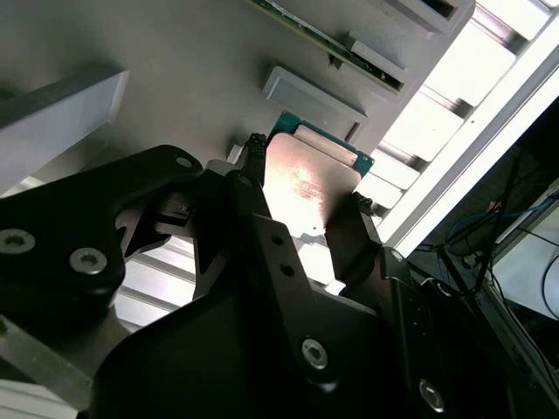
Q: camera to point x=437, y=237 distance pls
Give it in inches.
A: 50
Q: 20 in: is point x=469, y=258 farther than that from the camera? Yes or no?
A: yes
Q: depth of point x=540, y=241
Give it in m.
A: 1.11
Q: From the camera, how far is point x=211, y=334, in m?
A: 0.07
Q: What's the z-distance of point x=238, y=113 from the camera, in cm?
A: 20
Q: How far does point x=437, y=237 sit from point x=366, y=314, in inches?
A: 51
